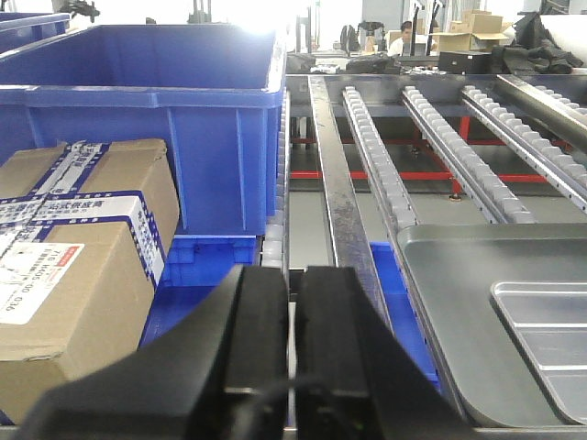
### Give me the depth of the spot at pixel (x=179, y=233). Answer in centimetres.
Roughly 50.2 cm.

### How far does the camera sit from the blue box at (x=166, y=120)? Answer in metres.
Roughly 0.428 m.

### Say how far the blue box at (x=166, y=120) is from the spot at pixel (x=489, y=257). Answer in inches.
Roughly 13.8 in.

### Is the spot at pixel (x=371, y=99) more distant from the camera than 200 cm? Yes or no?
No.

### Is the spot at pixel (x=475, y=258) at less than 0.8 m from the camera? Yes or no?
Yes.

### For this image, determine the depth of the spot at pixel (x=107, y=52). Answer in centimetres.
Roughly 86.1 cm.

